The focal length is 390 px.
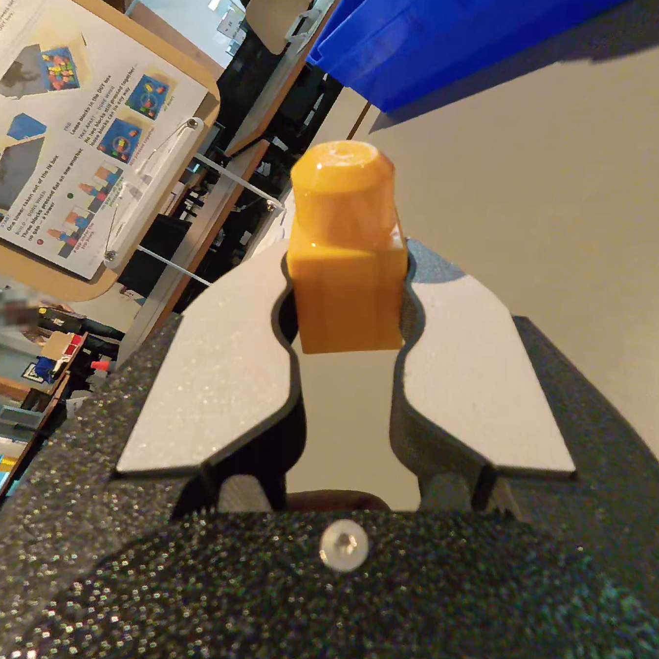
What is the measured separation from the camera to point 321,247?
9.9 centimetres

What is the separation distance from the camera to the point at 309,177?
0.294ft

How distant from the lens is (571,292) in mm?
163

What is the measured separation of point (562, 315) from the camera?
0.16 meters

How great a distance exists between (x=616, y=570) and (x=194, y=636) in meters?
0.05

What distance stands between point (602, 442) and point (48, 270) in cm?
57.1

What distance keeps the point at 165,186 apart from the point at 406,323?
1.575ft

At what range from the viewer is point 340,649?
4.7 centimetres

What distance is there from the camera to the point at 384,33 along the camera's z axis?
0.953 ft

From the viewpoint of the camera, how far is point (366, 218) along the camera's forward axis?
0.09 meters

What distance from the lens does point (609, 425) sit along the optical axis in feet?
0.23

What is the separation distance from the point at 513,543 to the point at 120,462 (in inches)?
2.32

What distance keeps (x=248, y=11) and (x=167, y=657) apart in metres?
2.09

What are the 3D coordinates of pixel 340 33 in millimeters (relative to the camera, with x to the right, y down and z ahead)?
(10, -266, 316)

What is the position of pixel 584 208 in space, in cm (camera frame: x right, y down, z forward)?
(12.0, -5.8, 17.1)

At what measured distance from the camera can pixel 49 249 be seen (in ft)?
1.56

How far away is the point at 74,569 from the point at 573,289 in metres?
0.18

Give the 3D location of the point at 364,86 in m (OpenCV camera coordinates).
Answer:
(0.037, -0.256, 0.374)
